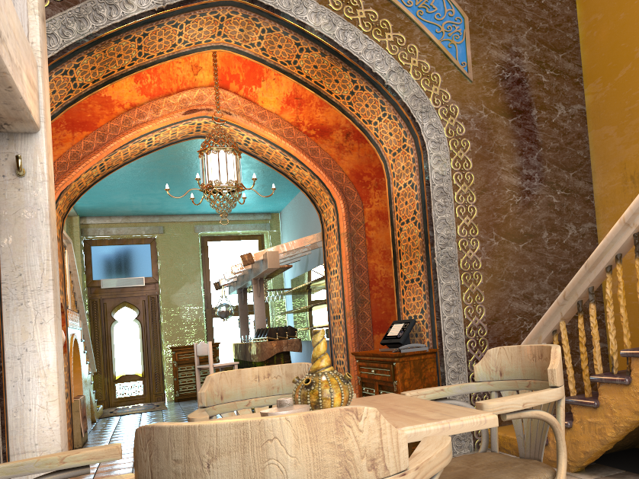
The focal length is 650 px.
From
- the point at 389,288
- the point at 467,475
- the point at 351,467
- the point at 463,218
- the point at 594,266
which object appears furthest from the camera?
the point at 389,288

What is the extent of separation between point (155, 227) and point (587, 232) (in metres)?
11.9

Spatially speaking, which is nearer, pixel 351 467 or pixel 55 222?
pixel 351 467

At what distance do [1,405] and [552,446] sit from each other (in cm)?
428

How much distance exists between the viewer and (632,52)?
248 inches

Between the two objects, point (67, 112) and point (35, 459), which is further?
point (67, 112)

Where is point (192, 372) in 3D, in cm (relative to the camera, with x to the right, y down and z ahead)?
(-284, 310, 1581)

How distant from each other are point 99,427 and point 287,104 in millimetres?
6743

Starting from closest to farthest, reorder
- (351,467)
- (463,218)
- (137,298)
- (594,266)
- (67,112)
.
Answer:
(351,467)
(594,266)
(463,218)
(67,112)
(137,298)

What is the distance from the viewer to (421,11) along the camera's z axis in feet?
22.0

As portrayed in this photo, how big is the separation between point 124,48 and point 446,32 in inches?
120

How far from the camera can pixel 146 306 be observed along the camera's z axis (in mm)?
16598

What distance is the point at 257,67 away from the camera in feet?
30.3

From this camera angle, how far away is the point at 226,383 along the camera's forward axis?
351 cm

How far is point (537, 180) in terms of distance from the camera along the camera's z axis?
267 inches

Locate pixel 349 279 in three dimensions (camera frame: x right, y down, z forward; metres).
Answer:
(0.44, 0.58, 9.37)

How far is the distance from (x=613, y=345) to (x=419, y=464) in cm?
347

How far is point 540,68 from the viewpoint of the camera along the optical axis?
698 cm

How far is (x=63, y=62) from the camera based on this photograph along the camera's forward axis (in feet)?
19.7

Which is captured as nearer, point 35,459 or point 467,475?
point 35,459

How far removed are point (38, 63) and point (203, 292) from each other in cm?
1328

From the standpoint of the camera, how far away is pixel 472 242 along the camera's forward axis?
6487 mm

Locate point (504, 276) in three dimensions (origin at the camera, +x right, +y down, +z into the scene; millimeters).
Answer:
(1901, 370, 6515)
